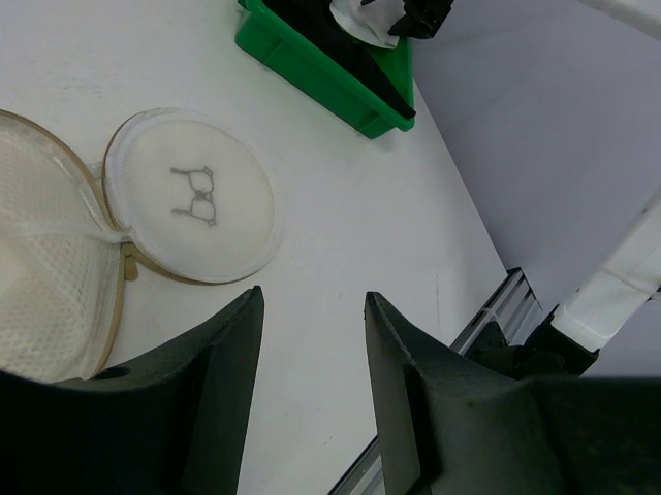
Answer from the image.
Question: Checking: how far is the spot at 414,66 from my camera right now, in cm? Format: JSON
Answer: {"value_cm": 75.0}

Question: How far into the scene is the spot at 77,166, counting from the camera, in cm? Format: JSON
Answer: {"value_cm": 27.5}

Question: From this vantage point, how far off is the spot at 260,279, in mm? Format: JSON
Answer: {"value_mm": 367}

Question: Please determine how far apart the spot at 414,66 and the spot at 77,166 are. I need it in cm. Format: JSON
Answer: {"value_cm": 64.6}

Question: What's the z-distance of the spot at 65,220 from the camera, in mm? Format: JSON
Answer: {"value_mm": 247}

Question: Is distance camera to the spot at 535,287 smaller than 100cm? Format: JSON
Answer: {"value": true}

